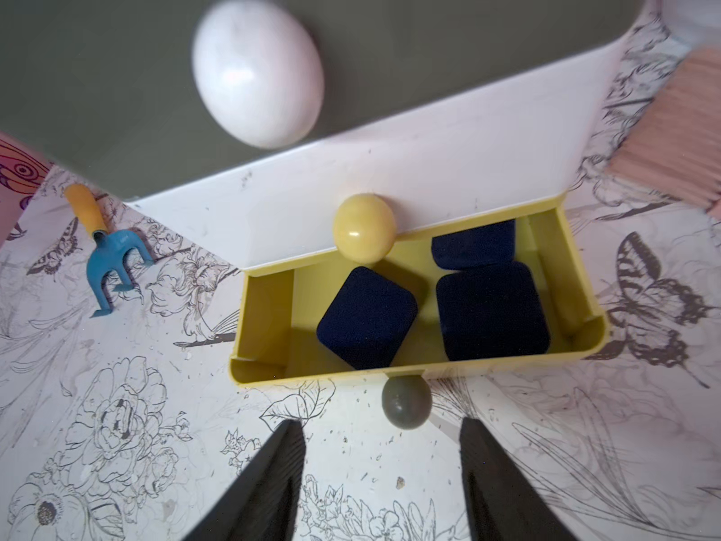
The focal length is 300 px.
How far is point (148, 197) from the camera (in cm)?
12.3
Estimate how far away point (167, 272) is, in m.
0.314
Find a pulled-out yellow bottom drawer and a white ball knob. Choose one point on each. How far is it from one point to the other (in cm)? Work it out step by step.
Pulled-out yellow bottom drawer: pixel (279, 352), depth: about 22.5 cm
White ball knob: pixel (258, 68), depth: about 6.4 cm
Difference in the image plane: about 11.0 cm
Depth difference = 22.5 - 6.4 = 16.1 cm
Distance = sqrt(difference in the image plane^2 + depth difference^2) = sqrt(11.0^2 + 16.1^2) = 19.5 cm
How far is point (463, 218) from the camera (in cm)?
15.7
